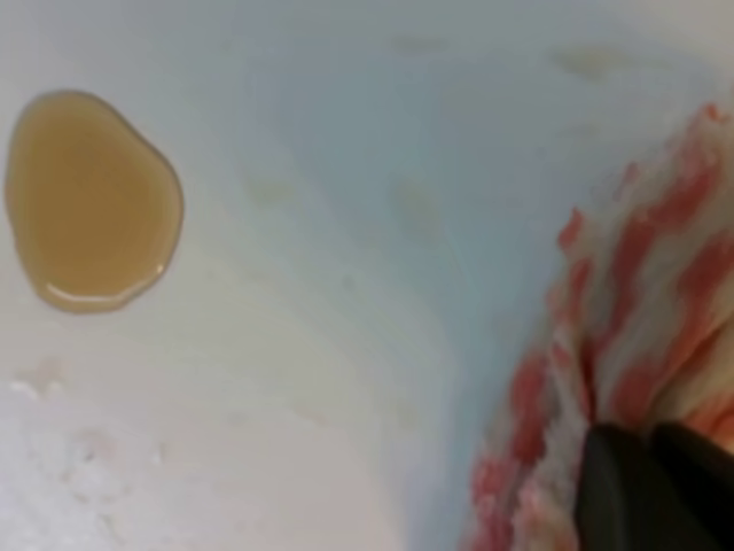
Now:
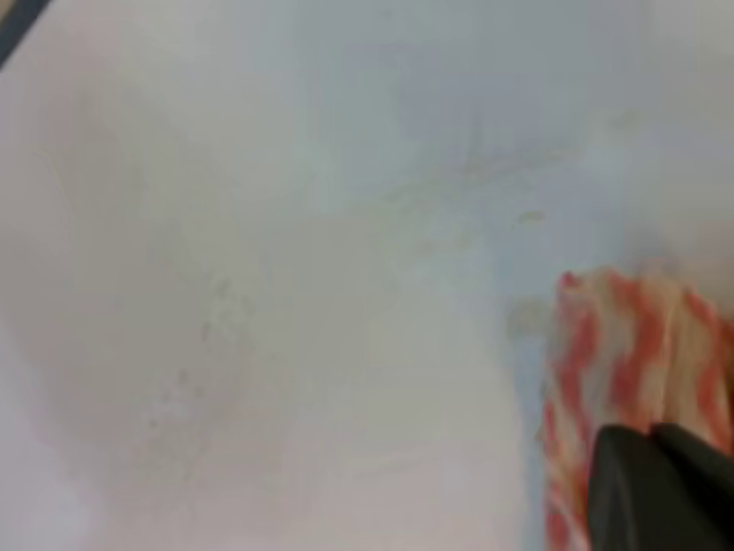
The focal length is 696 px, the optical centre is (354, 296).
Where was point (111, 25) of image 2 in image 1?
out of view
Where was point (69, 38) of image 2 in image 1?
out of view
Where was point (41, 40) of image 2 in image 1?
out of view
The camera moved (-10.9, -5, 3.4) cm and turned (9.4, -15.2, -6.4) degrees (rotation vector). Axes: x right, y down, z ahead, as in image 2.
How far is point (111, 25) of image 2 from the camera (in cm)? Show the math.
In image 1: out of view, so can't triangulate
Estimated depth ≈ 28.5 cm
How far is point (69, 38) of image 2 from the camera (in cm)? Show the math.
In image 1: out of view, so can't triangulate
Estimated depth ≈ 29.5 cm
